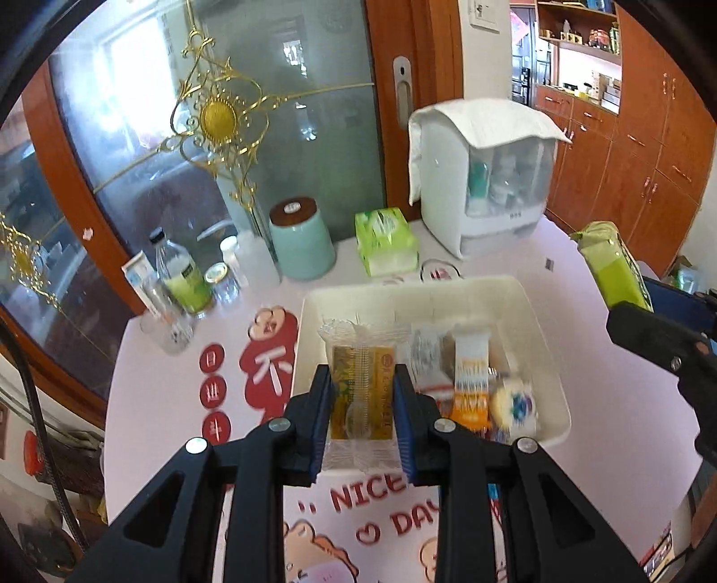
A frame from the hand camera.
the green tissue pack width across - 11.1 cm.
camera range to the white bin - 36.6 cm.
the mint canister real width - 10.3 cm.
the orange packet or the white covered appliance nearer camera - The orange packet.
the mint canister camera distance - 47.1 cm.
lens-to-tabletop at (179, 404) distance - 38.2 cm.
